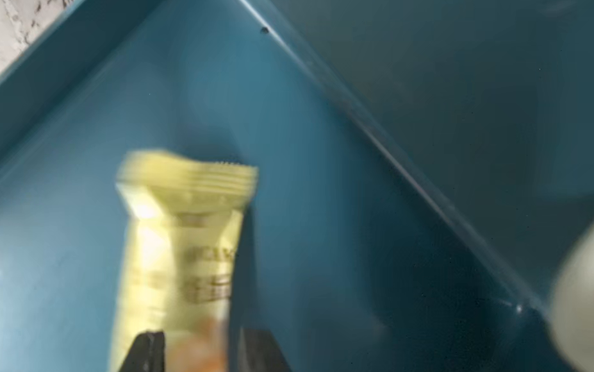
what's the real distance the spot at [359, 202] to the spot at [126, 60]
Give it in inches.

The Euclidean distance from the spot at [359, 202] to the spot at [126, 60] measures 4.0 in.

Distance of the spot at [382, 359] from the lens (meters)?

From where the picture was taken, the spot at [382, 359] is about 0.183 m away.

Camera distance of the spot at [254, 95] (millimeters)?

From where the picture was taken, the spot at [254, 95] is about 164 mm away.

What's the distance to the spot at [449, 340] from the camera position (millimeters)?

The z-distance from the camera to the spot at [449, 340] is 193 mm.

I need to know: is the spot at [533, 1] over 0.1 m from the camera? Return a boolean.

false

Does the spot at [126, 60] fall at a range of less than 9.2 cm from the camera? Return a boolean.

false

